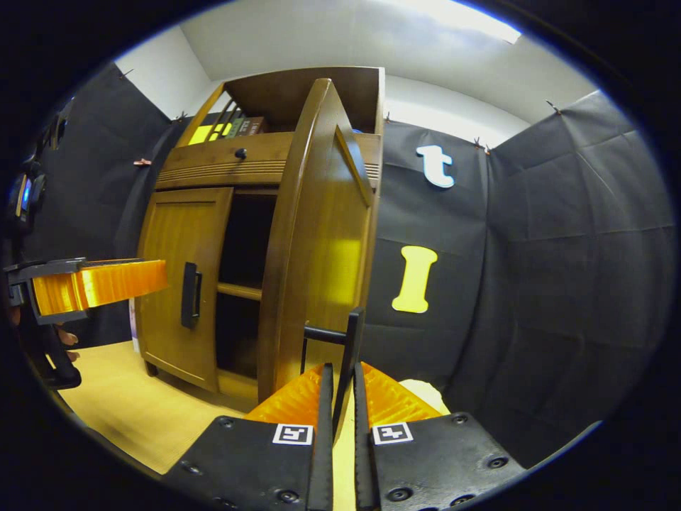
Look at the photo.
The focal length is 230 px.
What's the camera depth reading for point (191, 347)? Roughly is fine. 377 millimetres.
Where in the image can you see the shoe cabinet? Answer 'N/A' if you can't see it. (203, 177)
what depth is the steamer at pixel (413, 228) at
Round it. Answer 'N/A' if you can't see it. N/A
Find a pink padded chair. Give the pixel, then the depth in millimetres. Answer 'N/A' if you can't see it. N/A
